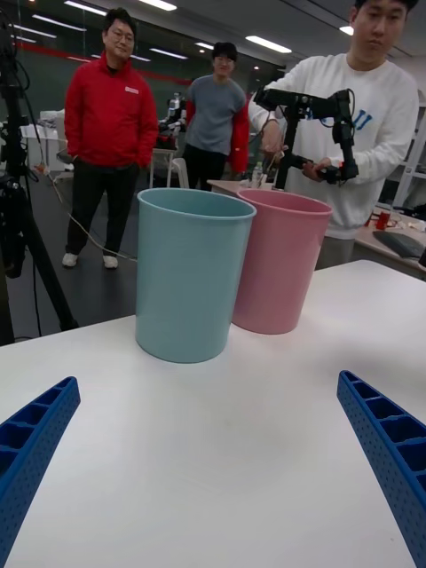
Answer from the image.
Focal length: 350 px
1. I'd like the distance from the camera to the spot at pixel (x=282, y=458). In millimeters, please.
About 363 mm from the camera.
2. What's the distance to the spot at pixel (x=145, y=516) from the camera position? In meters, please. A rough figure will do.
Around 0.29 m.
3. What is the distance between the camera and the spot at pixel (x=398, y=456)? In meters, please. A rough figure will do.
Estimated at 0.11 m.
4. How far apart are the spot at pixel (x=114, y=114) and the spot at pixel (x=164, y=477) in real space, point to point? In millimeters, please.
My estimate is 1919 mm.
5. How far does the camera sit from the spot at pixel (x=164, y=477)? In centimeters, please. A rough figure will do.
Roughly 32 cm from the viewpoint.
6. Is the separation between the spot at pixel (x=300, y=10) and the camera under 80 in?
no
